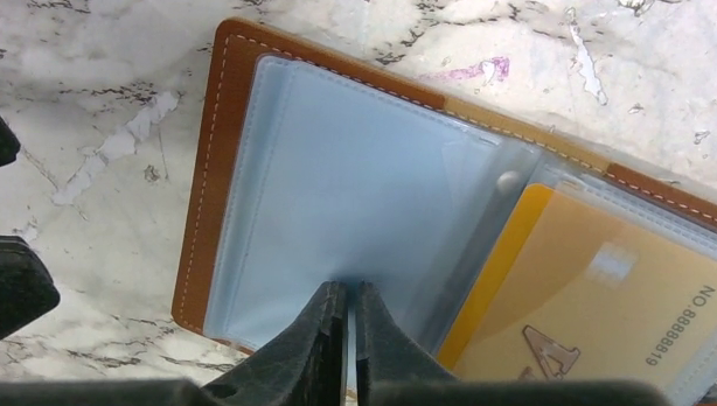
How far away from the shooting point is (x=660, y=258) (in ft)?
0.383

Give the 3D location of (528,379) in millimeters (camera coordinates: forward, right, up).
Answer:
(133, 46, -48)

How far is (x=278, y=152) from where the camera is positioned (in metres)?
0.139

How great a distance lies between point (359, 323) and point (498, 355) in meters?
0.046

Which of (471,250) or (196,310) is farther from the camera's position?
(196,310)

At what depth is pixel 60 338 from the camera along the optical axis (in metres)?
0.190

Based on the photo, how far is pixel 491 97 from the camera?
0.127 metres

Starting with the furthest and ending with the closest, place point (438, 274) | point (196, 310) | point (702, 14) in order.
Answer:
point (196, 310) > point (438, 274) > point (702, 14)

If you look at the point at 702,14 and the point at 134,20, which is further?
the point at 134,20

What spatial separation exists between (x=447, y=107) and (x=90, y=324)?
14.9 centimetres

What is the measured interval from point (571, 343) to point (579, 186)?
4.1 centimetres

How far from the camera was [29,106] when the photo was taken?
0.510 feet

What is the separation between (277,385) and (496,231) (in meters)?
0.078

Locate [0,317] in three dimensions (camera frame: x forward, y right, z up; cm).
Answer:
(8.0, -5.7, -1.8)

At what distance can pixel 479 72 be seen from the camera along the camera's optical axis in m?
0.126

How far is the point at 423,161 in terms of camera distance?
0.131 meters

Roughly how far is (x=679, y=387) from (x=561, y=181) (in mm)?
63

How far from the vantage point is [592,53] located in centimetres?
11.9

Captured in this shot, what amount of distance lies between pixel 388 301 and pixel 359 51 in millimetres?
69

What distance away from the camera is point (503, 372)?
135 millimetres

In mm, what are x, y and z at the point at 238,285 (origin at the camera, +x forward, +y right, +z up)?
(157, -37, -26)

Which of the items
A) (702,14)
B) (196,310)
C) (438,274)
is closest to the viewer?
(702,14)

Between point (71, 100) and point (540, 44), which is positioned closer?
point (540, 44)
